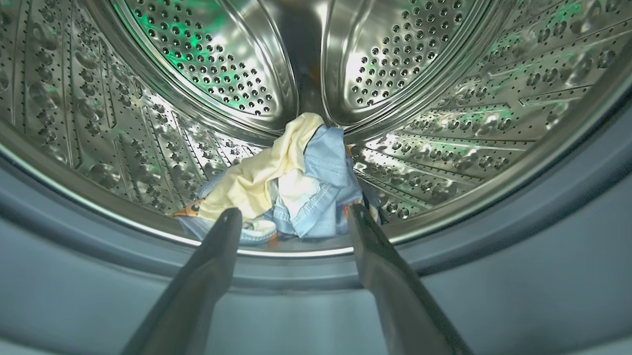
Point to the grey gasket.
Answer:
(63, 280)

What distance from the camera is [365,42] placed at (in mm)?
371

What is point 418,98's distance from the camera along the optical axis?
40.5 centimetres

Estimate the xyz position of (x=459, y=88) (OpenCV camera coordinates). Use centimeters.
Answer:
(18.8, -11.7, 35.4)

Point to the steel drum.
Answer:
(199, 57)

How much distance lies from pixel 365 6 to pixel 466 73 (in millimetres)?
159

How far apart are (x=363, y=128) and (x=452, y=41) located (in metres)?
0.176

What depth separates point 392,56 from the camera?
1.250 feet

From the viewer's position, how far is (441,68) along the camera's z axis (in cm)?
37.6

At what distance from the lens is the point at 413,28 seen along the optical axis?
1.161ft

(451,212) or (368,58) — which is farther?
(368,58)

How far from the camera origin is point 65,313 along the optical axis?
12.0 centimetres

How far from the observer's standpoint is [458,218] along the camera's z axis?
18.3 centimetres

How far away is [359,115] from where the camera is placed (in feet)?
1.465

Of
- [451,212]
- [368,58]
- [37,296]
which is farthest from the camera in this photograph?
[368,58]

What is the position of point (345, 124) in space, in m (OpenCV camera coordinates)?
(0.047, -0.088, 0.446)

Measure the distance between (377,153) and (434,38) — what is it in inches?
6.88

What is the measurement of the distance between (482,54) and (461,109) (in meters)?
0.075
